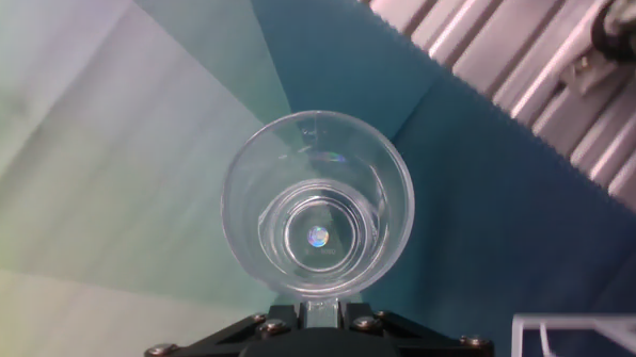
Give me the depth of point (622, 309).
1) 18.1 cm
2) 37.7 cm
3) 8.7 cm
2
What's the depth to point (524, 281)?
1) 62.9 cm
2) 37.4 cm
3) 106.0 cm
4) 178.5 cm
2
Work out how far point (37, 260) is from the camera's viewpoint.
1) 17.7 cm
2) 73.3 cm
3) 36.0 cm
3
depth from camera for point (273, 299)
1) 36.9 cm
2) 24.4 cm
1
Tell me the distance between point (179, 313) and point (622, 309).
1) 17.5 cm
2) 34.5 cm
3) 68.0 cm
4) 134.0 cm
2
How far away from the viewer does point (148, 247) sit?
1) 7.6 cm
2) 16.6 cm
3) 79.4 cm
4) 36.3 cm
4
